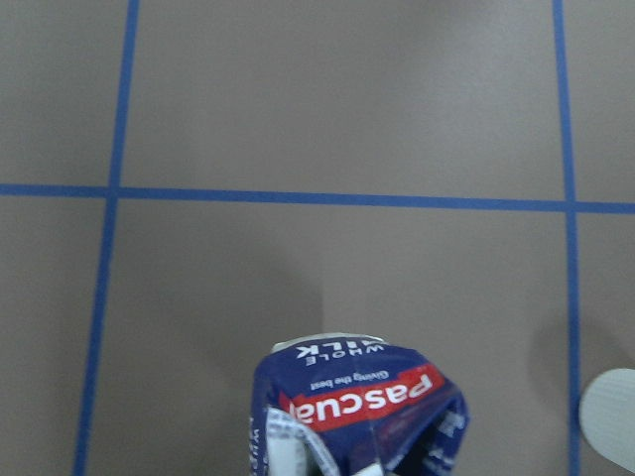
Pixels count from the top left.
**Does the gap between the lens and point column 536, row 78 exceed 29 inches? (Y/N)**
N.

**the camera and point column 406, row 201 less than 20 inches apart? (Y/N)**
Y.

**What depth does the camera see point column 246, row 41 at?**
16.3 inches.

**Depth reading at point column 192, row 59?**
16.2 inches.

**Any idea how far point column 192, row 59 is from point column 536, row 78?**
12.2 inches.

